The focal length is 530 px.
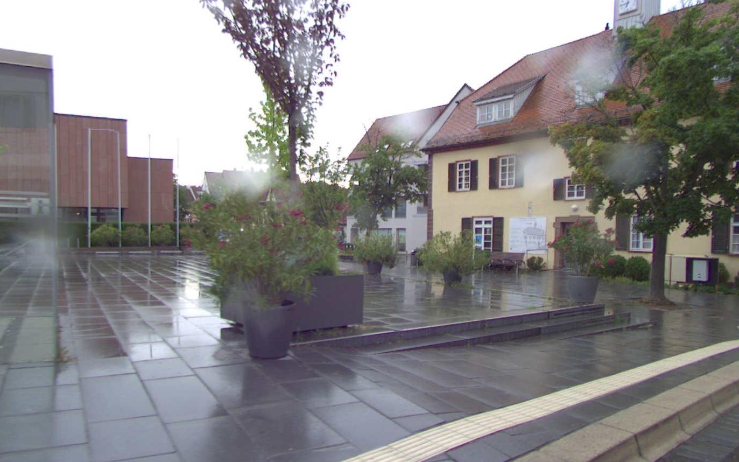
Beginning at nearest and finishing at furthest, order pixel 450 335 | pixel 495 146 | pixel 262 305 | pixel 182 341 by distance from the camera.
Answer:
pixel 262 305
pixel 182 341
pixel 450 335
pixel 495 146

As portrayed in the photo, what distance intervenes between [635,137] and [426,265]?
232 inches

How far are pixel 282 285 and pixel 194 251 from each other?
1092 millimetres

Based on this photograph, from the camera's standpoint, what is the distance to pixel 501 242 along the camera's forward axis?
28.4m

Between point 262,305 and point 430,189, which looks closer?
point 262,305

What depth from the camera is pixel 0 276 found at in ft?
111

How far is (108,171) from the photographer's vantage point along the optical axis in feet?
130

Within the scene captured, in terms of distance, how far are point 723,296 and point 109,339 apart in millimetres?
18174

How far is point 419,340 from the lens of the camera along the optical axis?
7498mm

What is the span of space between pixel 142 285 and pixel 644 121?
40.5 feet

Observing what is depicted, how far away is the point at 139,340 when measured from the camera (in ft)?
20.0

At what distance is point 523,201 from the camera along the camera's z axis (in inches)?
1087

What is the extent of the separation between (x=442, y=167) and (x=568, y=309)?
21.2 meters

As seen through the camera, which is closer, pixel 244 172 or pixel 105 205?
pixel 244 172

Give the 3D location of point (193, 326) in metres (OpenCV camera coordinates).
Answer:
(-2.48, 1.28, 7.25)

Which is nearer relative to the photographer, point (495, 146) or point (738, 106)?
point (738, 106)

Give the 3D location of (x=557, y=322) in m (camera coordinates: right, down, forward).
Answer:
(3.21, 1.53, 9.56)

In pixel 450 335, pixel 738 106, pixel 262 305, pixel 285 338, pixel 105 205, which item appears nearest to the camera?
pixel 262 305

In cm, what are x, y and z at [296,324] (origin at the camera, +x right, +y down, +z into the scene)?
(-94, 115, 676)

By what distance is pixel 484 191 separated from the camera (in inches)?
1154

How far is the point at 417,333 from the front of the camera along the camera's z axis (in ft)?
25.5

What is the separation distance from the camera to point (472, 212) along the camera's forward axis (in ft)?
97.8

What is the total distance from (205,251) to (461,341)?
414 centimetres
